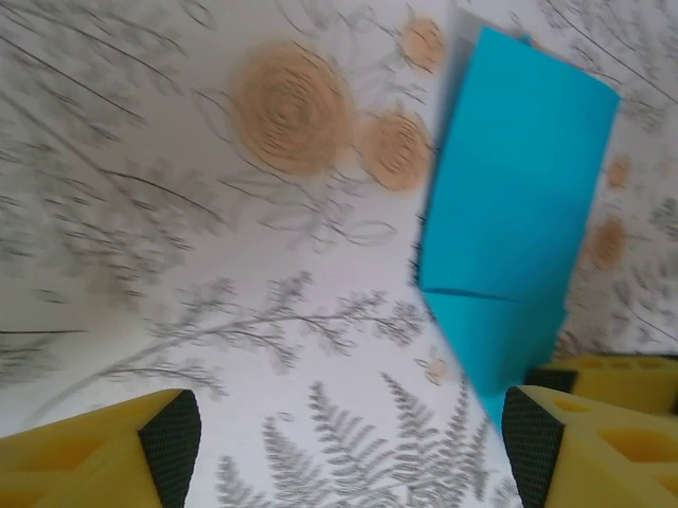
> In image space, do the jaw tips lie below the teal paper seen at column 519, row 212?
yes
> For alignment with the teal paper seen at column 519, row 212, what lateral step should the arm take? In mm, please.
right 75
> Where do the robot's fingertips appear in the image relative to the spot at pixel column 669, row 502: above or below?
above
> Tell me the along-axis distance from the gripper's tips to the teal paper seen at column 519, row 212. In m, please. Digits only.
0.101
